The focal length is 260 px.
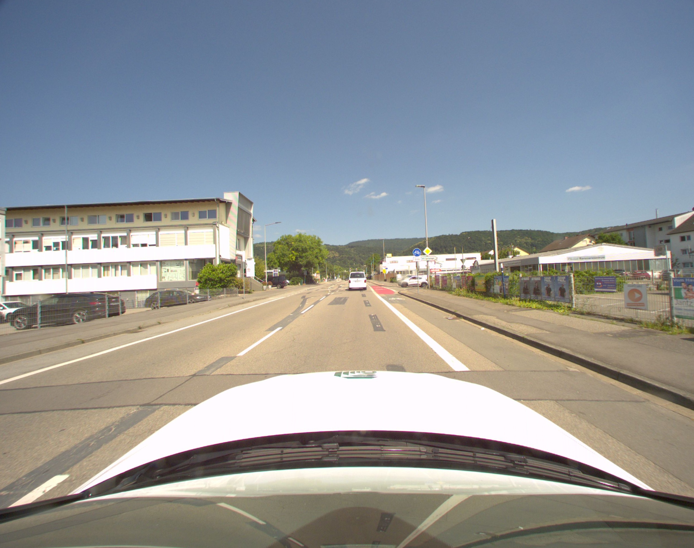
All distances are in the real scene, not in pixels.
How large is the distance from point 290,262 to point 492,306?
53.5 meters

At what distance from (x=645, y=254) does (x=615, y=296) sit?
53195 millimetres

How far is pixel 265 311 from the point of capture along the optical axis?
1298 centimetres

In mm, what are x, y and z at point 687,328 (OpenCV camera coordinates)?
(6624, 1098, 5131)

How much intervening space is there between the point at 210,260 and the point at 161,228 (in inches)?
264

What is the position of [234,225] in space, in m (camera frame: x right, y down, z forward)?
(-15.32, -6.00, 33.77)

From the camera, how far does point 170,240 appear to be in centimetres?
3072

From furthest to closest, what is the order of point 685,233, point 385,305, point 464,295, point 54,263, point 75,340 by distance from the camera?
point 685,233, point 54,263, point 464,295, point 385,305, point 75,340

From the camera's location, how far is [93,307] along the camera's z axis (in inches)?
444

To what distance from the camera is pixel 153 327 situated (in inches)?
415

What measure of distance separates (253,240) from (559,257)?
162 feet

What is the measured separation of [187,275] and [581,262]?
188ft

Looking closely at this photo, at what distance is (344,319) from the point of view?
30.8 feet

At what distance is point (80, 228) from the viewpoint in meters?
32.4

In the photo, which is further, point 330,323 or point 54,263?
point 54,263

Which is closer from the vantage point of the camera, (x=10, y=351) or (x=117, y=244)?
(x=10, y=351)

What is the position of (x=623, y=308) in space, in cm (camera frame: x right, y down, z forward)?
(690, 90, 659)

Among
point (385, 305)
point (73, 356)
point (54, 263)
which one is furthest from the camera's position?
point (54, 263)

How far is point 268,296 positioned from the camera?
85.3 ft

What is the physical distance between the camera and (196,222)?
32191mm

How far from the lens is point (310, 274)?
71.8 metres

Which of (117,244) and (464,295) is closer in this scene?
(464,295)

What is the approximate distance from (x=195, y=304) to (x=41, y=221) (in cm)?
3299
